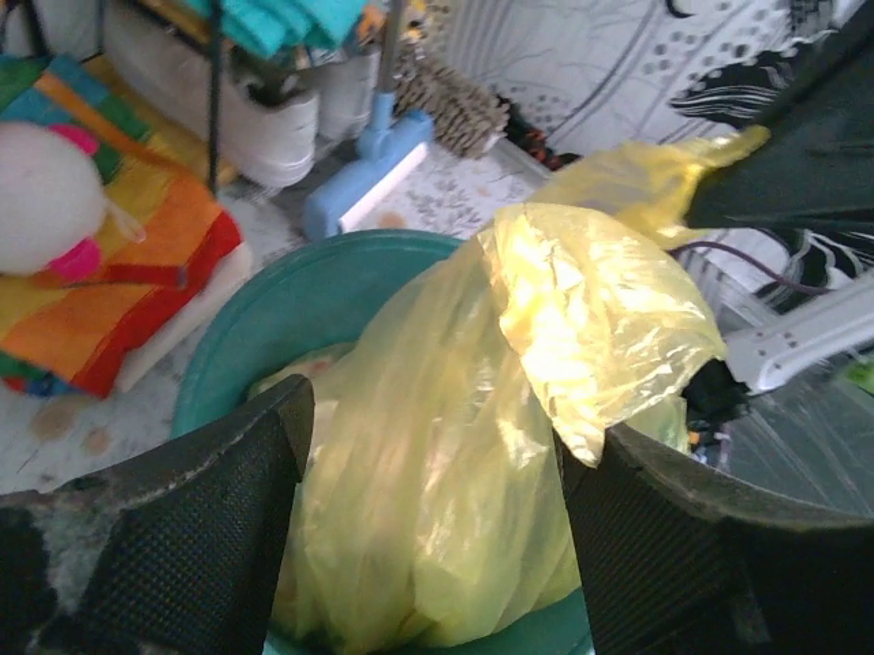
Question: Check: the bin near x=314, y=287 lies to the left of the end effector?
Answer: yes

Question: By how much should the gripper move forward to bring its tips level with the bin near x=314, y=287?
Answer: about 5.1 in

